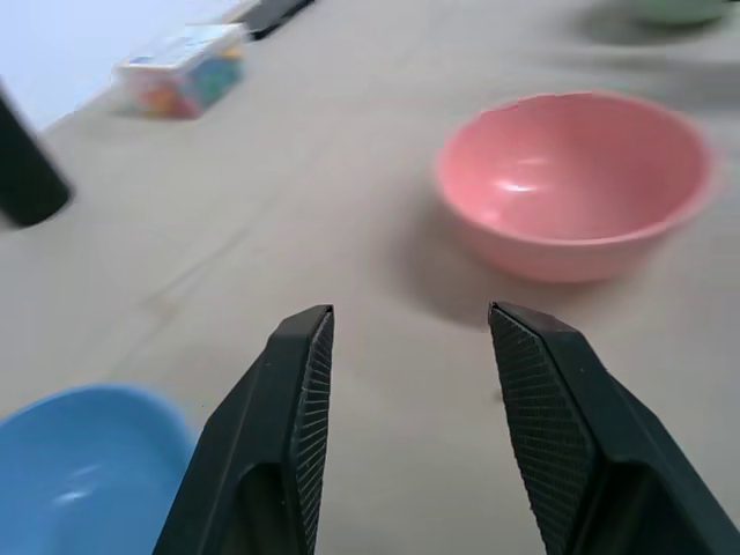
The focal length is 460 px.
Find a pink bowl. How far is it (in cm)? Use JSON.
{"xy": [572, 178], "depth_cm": 28.6}
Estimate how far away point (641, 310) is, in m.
0.223
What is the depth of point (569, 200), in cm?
28.1
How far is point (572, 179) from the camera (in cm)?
28.6
